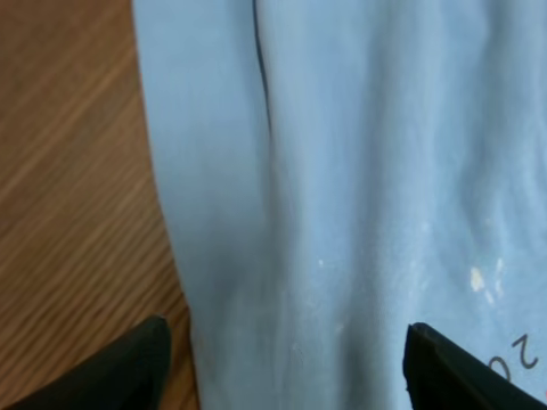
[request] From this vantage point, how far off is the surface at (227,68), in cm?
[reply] Somewhere near 18.0 centimetres.
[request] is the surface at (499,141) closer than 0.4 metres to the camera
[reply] yes
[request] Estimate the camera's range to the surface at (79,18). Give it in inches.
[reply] About 7.1 inches.
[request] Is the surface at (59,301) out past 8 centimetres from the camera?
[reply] yes
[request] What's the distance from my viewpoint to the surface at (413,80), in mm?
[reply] About 184 millimetres from the camera.
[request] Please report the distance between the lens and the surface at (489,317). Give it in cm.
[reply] It's about 16.7 centimetres away.
